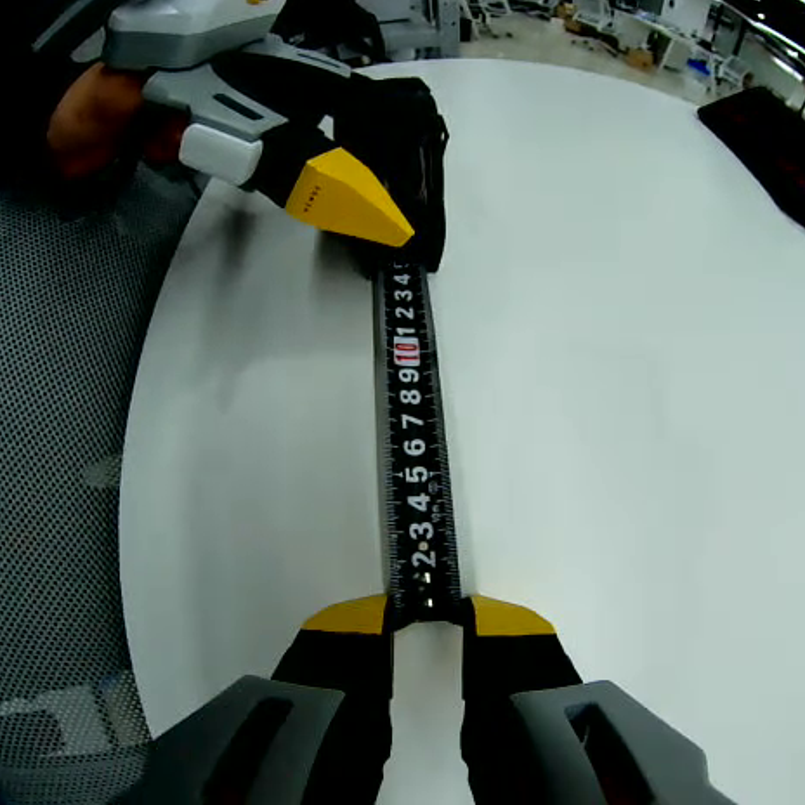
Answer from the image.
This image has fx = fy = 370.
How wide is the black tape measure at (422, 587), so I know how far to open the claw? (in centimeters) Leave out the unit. 2.2
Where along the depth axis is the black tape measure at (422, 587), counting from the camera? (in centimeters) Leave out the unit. 10.7
